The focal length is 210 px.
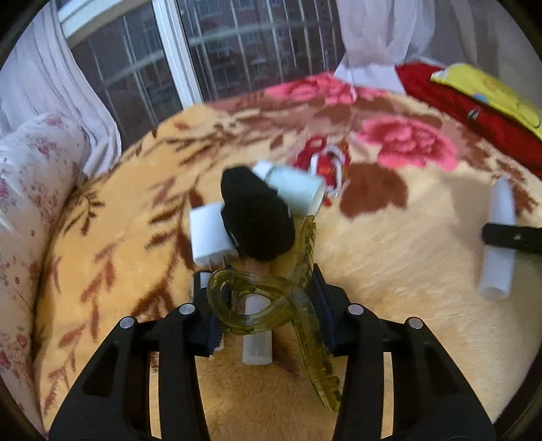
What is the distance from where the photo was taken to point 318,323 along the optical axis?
0.082m

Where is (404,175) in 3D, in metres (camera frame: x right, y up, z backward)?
(0.165, 0.056, -0.220)

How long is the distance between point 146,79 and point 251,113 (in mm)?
379

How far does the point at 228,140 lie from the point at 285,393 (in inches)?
13.87

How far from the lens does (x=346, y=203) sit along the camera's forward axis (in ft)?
0.680

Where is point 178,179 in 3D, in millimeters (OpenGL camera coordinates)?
(-135, 59, -274)

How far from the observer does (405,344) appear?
0.184 feet

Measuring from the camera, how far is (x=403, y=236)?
0.167 m

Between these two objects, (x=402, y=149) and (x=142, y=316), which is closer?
(x=142, y=316)

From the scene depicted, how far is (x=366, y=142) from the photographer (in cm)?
27.4

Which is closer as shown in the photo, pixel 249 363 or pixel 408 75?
pixel 249 363

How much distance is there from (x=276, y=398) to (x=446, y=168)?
337mm

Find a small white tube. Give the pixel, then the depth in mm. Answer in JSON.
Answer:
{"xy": [257, 349], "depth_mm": 108}

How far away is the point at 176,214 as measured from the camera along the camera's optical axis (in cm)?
22.0

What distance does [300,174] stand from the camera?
190 millimetres

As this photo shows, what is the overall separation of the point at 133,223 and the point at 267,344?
219 mm

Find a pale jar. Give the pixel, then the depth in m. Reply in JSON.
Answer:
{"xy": [296, 185], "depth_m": 0.184}

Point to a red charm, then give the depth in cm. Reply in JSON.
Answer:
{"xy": [330, 163], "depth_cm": 19.6}

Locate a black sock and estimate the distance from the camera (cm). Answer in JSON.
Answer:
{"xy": [256, 217], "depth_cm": 15.6}

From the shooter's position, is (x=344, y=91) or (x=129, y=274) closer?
(x=129, y=274)

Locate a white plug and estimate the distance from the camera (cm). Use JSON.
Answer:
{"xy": [208, 233], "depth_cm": 17.7}

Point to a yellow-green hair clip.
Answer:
(257,301)

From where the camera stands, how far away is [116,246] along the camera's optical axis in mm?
199
